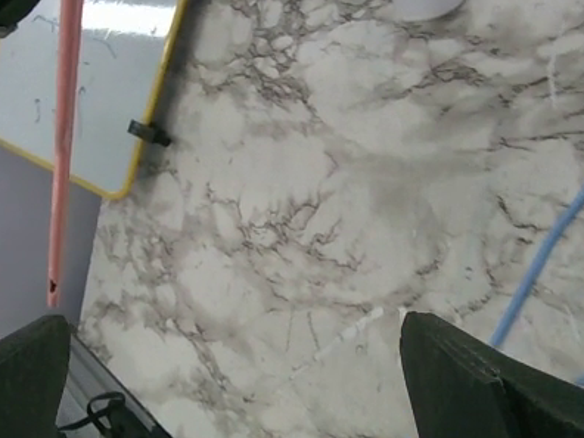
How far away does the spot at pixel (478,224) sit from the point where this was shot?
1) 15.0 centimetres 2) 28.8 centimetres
2
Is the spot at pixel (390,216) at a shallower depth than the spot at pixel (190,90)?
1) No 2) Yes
2
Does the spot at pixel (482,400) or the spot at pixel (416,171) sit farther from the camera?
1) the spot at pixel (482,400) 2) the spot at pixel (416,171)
2
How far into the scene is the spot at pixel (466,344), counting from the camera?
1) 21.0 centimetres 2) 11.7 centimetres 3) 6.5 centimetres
2
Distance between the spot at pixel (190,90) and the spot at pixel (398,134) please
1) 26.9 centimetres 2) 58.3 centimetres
1
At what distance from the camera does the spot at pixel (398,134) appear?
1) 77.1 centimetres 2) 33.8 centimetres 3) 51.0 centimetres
2
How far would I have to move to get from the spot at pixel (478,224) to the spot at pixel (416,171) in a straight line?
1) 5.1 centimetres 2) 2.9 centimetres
1
